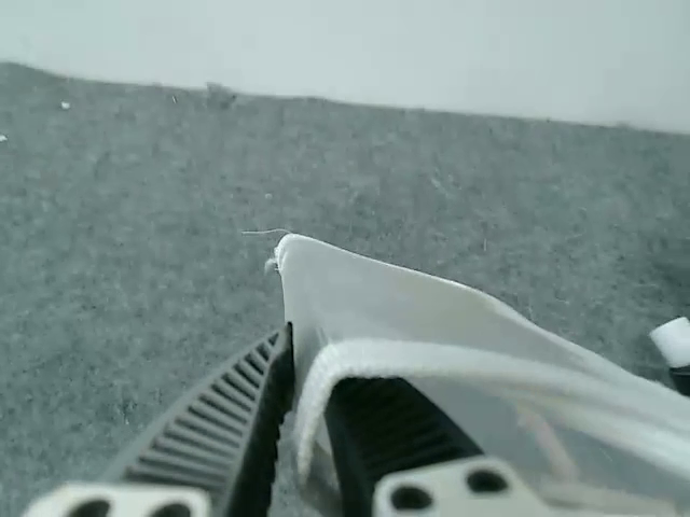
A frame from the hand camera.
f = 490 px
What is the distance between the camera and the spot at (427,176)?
43.8 centimeters.
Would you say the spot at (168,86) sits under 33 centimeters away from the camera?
Nope.
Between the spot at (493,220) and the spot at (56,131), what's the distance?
40.6 centimeters.
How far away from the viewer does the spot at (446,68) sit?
46.3 centimeters.
